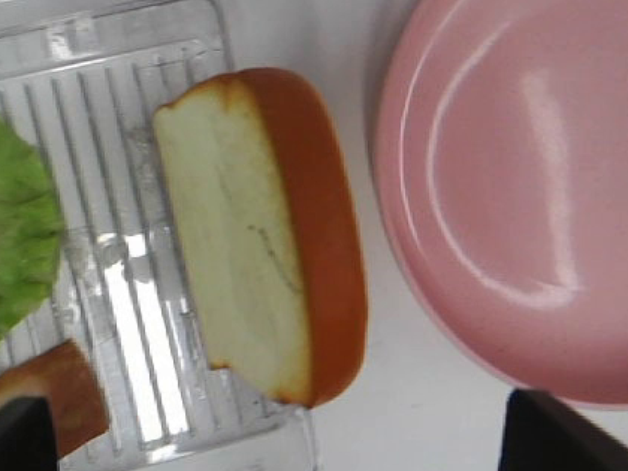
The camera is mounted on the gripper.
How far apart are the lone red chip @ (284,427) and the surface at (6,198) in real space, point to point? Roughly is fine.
Can't see any lone red chip
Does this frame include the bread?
Yes
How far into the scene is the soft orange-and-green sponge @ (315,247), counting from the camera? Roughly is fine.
No soft orange-and-green sponge visible
